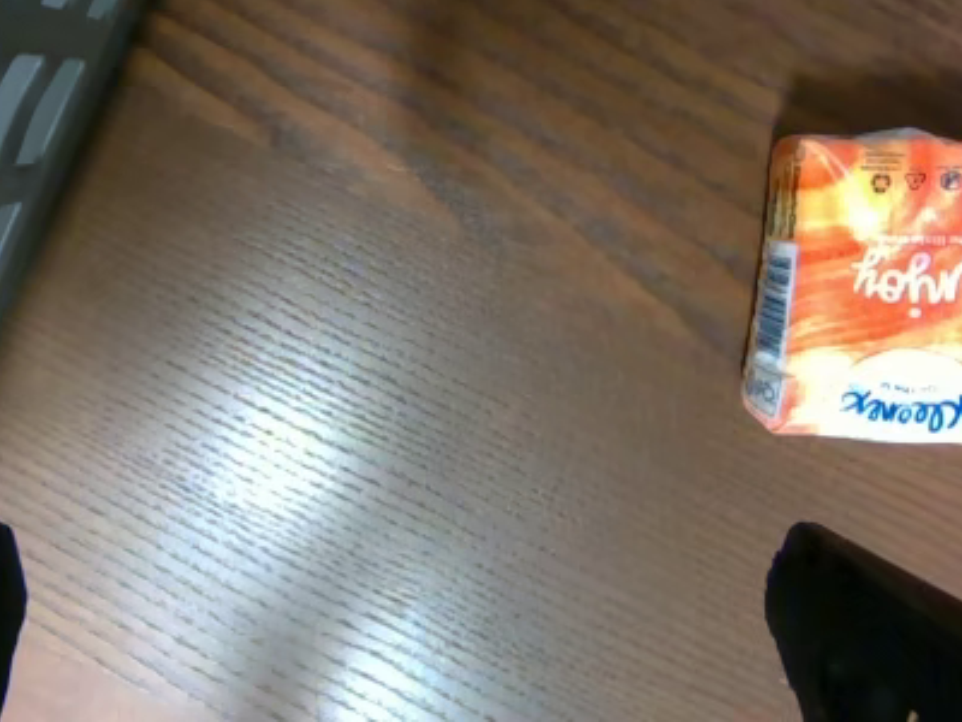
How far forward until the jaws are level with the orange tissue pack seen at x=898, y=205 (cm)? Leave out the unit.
10.5

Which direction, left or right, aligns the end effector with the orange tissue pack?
right

